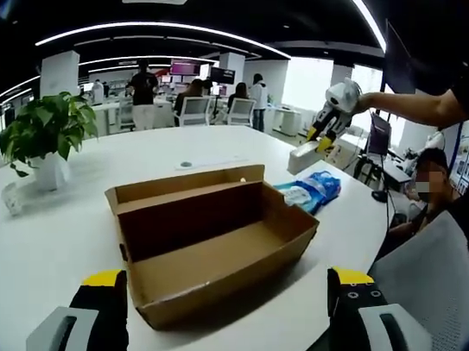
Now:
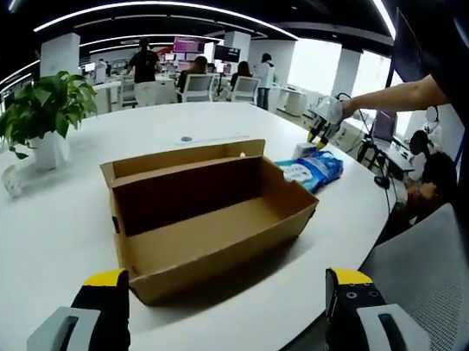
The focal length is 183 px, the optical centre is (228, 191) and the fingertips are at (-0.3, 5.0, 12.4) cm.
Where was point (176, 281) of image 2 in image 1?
[184, 306]
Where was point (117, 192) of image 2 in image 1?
[122, 219]
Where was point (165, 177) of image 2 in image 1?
[169, 204]
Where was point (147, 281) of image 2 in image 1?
[157, 307]
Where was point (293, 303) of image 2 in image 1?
[296, 322]
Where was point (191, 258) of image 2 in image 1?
[199, 284]
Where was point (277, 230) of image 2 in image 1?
[281, 254]
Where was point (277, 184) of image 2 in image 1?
[278, 209]
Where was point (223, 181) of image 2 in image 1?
[225, 207]
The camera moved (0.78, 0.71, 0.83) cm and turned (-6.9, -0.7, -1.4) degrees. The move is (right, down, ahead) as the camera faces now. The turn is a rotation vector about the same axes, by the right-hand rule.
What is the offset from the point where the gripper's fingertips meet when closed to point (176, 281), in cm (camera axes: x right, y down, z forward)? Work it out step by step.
Same point in image 1: (184, 306)
Lens distortion: too large to triangulate
Depth ≈ 17.9 cm
Right of the camera ≈ -5.8 cm
Down from the camera ≈ 10.0 cm
Offset = (right, down, depth) - fingertips = (-5.8, 10.0, 17.9) - (-0.3, 5.0, 12.4) = (-5.5, 5.0, 5.5) cm
Between the fingers? no
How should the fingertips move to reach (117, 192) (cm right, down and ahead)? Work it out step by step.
Same point in image 1: (122, 219)
Lens distortion: too large to triangulate
Depth ≈ 23.6 cm
Right of the camera ≈ -16.4 cm
Down from the camera ≈ 0.2 cm
Offset = (right, down, depth) - fingertips = (-16.4, 0.2, 23.6) - (-0.3, 5.0, 12.4) = (-16.1, -4.8, 11.2) cm
Between the fingers? no
